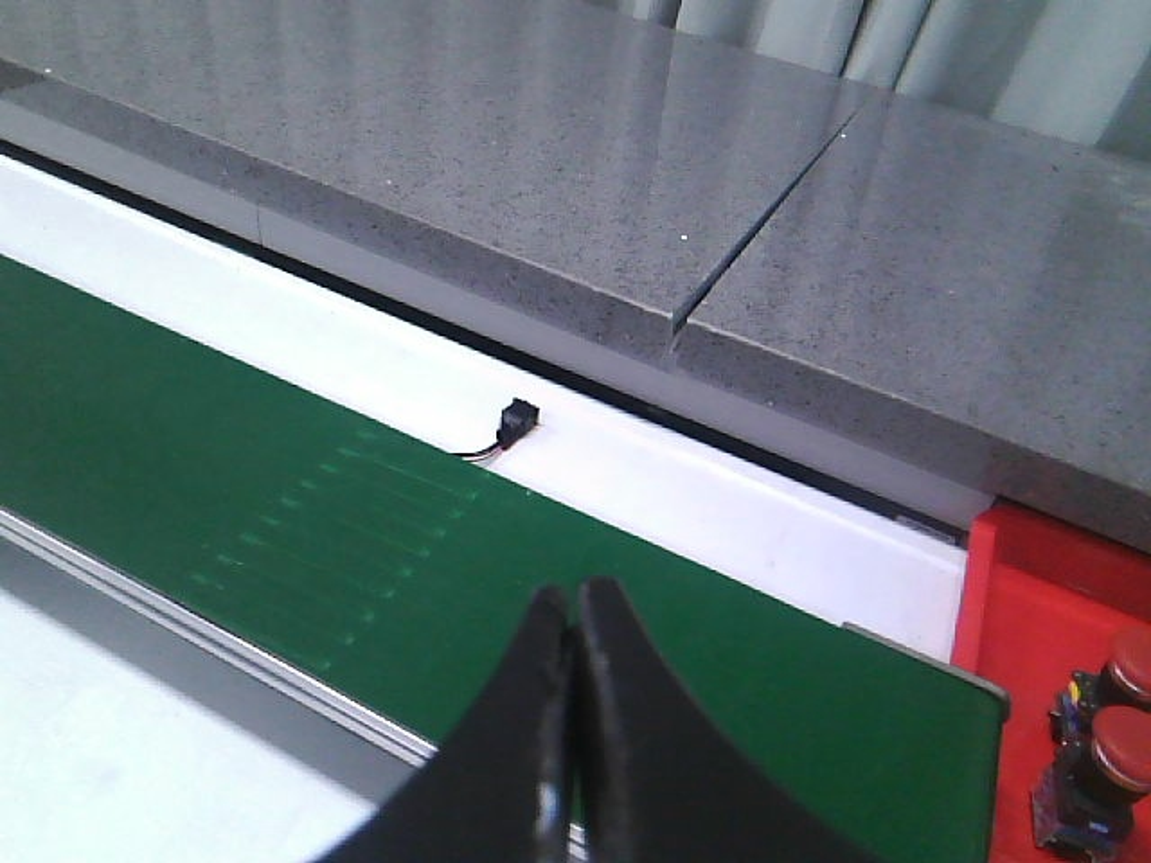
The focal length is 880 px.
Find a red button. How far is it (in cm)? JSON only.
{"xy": [1121, 729], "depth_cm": 38.8}
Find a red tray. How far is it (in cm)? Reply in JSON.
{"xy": [1052, 588], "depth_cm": 55.2}
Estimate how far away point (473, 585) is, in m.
0.417
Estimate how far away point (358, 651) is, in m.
0.382
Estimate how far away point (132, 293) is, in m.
0.674
